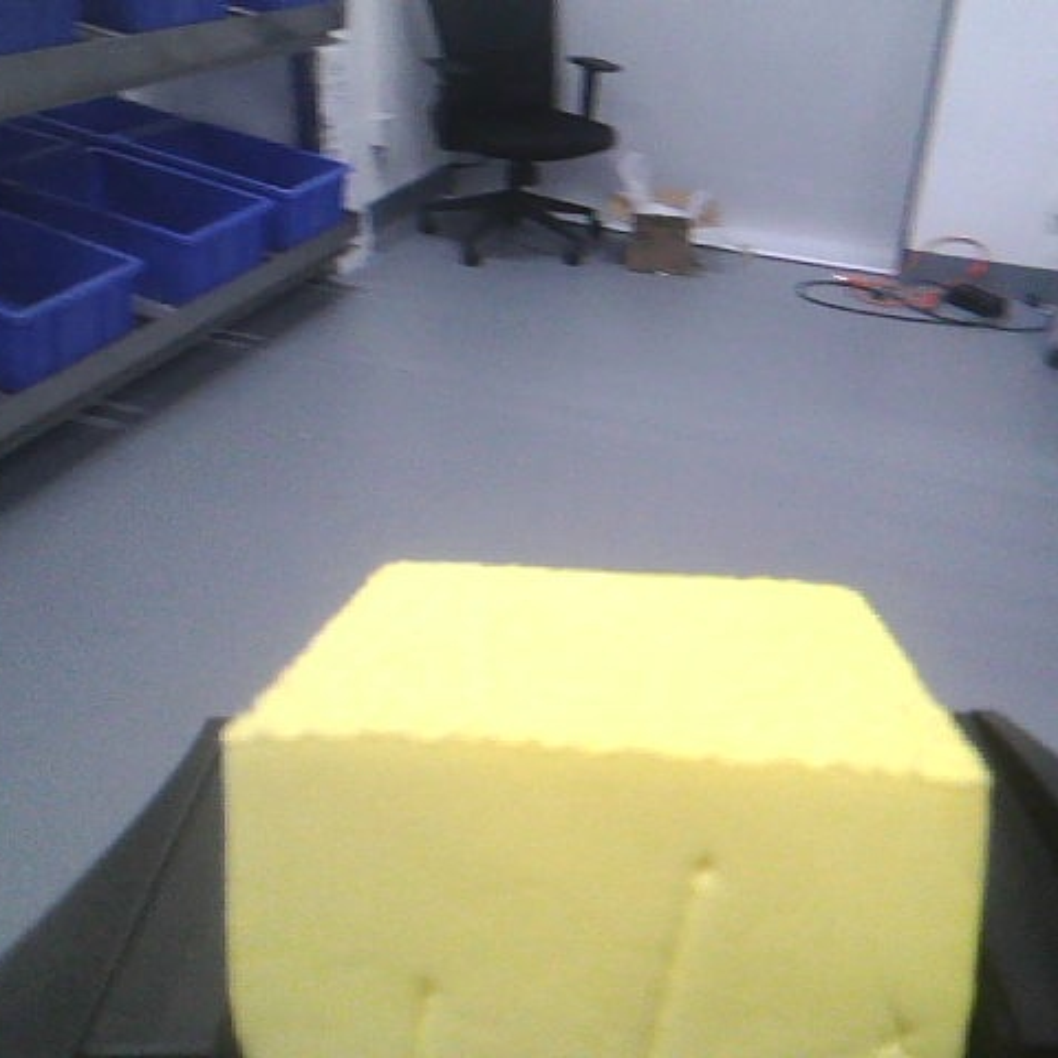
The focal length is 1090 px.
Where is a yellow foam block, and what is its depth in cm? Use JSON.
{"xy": [602, 818], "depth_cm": 7.7}
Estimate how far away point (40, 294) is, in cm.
229.6
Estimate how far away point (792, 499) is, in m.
2.262
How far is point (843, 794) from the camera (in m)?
0.078
